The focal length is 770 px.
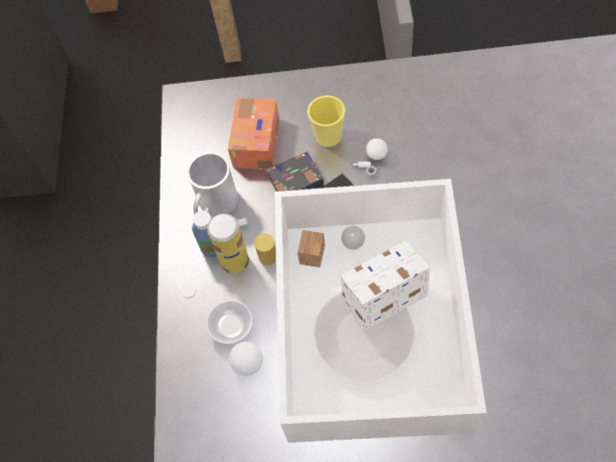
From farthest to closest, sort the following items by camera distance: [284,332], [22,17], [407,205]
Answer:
[22,17] → [407,205] → [284,332]

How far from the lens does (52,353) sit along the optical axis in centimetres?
234.7

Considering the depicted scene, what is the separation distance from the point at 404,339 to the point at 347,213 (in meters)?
0.248

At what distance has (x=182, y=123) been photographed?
155.6 centimetres

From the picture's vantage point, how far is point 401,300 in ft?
4.155

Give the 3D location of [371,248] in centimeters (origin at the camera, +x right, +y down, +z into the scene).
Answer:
(11.3, 3.2, 138.4)

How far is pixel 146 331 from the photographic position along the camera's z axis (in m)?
2.358

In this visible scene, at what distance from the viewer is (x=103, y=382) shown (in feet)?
7.513

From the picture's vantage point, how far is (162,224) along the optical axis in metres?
1.445

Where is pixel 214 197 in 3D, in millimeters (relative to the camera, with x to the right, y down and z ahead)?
(-170, -60, 1385)

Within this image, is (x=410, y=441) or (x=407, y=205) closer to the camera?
(x=410, y=441)

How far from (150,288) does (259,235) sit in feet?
3.819

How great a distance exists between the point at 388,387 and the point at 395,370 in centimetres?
3.4

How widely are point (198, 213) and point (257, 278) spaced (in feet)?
0.524

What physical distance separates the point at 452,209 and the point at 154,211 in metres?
1.493

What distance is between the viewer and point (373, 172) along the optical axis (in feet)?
4.765

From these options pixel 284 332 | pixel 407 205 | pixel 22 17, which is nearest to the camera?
pixel 284 332

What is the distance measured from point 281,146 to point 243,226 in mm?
190

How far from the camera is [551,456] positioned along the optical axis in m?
1.194

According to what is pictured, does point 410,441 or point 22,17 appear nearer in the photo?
point 410,441

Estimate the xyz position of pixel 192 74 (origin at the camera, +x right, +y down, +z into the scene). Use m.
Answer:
(-0.430, -0.580, 2.835)

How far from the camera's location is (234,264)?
1.347 m
